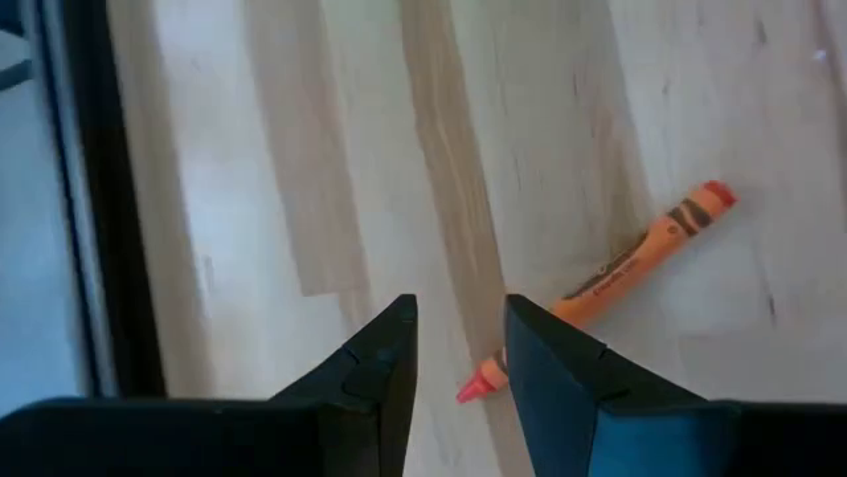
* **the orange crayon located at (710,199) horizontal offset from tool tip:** right by 0.06m
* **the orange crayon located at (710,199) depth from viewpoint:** 0.11m
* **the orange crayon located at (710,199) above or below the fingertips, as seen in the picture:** above
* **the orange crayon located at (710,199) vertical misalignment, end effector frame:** up by 0.03m
